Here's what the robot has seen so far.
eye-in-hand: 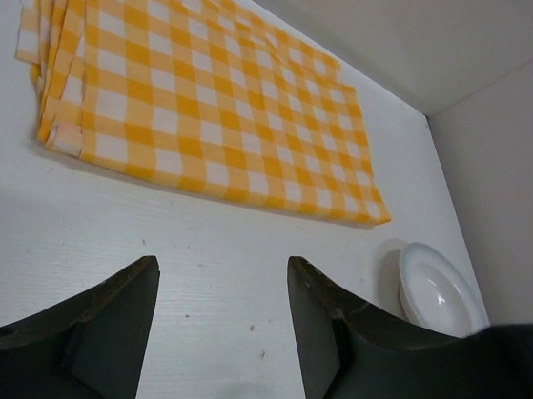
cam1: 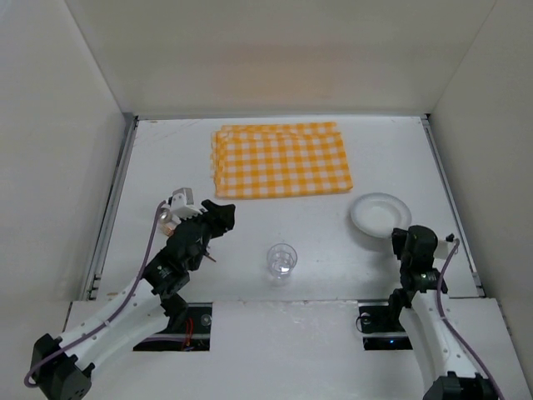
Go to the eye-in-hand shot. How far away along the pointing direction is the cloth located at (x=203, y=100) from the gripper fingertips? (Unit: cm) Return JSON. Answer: {"answer_cm": 27.0}
